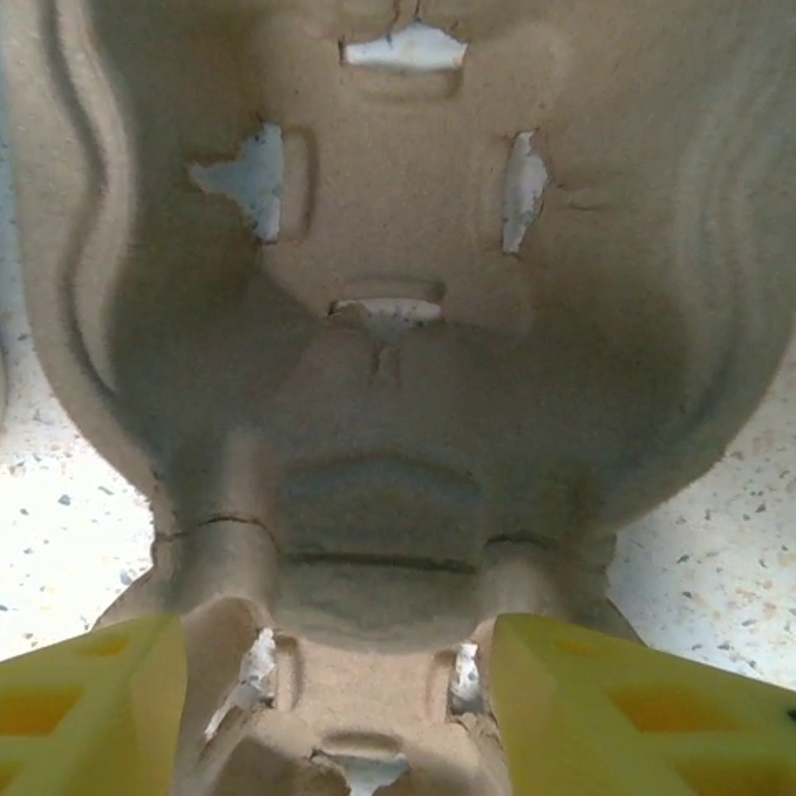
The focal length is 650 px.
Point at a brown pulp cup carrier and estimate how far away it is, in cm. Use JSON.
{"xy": [393, 415], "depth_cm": 10.1}
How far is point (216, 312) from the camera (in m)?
0.11
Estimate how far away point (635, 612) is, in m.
0.14
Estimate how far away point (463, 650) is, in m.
0.15
